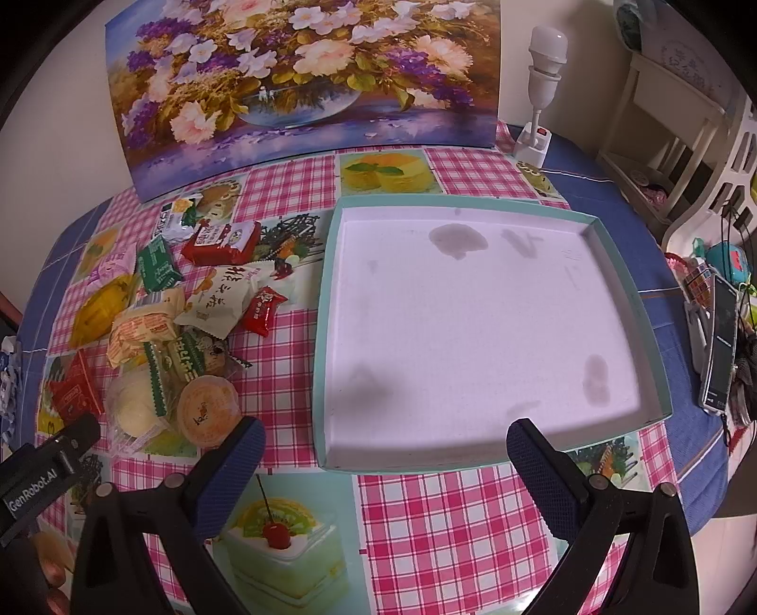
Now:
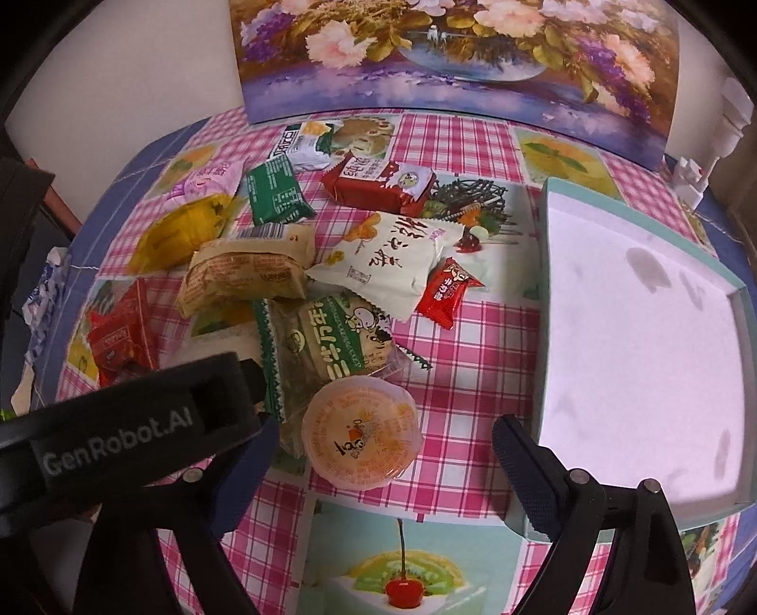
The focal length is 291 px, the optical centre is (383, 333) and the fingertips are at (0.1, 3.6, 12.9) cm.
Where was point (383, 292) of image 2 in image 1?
[215, 323]
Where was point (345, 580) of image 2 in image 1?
[236, 531]
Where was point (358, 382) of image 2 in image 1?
[200, 380]
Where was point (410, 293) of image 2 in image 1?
[230, 320]
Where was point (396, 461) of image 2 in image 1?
[224, 423]
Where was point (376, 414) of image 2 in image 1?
[211, 397]
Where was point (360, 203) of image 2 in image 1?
[210, 262]
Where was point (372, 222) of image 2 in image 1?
[211, 276]
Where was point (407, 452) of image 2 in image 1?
[230, 416]
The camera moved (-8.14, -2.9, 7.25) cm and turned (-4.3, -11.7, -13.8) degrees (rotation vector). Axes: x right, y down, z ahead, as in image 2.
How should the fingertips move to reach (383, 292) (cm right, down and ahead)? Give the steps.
Match in image 1: (215, 323)
Lens distortion: too large to triangulate
Depth by eye ~ 15.3 cm
Right of the camera = (x - centre x) * depth / focal length = (383 - 383) * 15.3 / 291 = 0.0 cm
Down from the camera = (y - centre y) * depth / focal length = (292 - 333) * 15.3 / 291 = -2.2 cm
From the fingertips = (right, down, depth) - fingertips = (0.0, -2.2, 15.3) - (0.1, 3.6, 12.9) = (-0.1, -5.8, 2.4) cm
Between the fingers? no
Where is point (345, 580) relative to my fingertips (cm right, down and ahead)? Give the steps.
Match in image 1: (236, 531)
Lens distortion: too large to triangulate
Depth by eye ~ 11.6 cm
Right of the camera ~ -2.1 cm
Down from the camera ~ 13.6 cm
From the fingertips = (right, down, depth) - fingertips = (-2.1, 13.6, 11.6) - (0.1, 3.6, 12.9) = (-2.2, 10.0, -1.3) cm
Between the fingers? no
